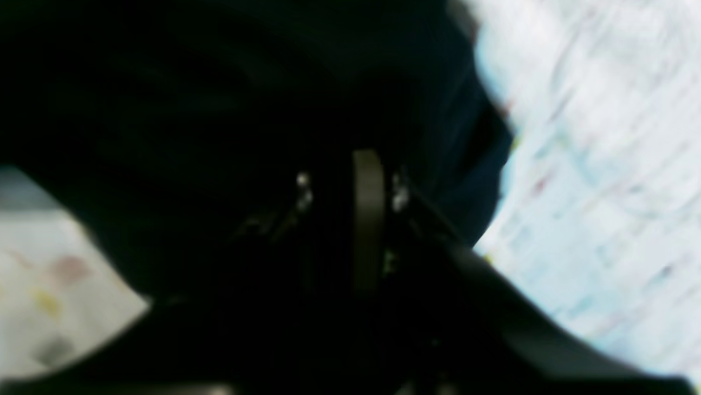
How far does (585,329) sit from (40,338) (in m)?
0.228

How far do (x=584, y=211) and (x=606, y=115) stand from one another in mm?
59

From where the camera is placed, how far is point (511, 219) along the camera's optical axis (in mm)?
172

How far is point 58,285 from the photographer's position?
0.123 meters

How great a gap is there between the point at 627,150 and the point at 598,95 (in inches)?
1.36

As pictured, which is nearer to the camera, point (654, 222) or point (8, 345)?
point (8, 345)

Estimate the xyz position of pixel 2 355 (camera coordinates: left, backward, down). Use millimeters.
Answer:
(117, -113, 53)

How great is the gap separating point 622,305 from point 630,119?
10.4cm

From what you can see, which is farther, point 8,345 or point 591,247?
point 591,247

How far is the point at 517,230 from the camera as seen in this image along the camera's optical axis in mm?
172

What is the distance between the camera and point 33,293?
0.120 metres

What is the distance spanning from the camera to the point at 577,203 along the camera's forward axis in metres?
0.180

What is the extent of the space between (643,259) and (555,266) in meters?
0.056

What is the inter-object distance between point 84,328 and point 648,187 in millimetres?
274

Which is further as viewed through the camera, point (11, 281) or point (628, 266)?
point (628, 266)

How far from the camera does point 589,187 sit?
18.3 centimetres

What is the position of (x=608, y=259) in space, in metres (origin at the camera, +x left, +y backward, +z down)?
(-0.134, -0.180, 0.032)

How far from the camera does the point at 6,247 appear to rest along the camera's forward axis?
12.0cm

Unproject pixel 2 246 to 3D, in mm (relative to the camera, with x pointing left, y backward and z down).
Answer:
(124, -120, 17)

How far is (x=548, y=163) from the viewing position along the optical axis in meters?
0.180

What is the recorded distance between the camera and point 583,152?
18.6cm
